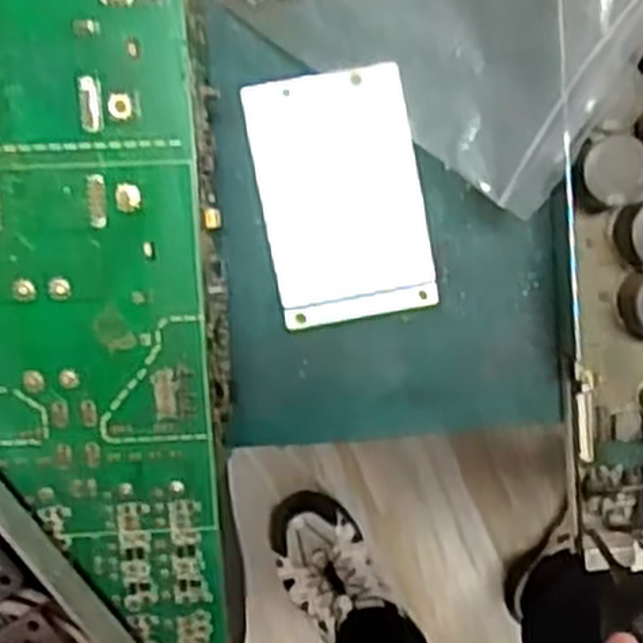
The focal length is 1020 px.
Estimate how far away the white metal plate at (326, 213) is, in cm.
46.6
